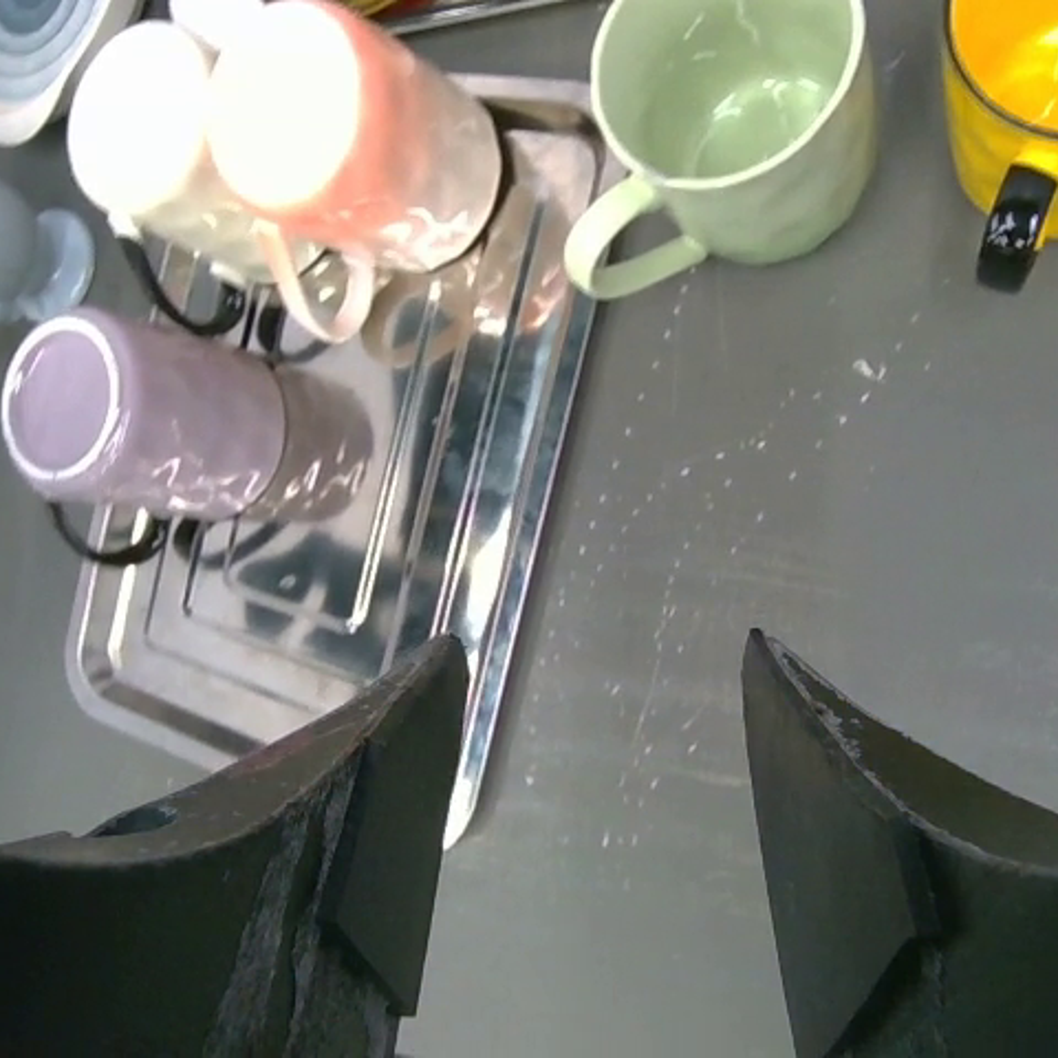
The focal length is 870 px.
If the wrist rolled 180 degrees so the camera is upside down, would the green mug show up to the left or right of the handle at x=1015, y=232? Right.
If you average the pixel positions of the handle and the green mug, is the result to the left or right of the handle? Left.
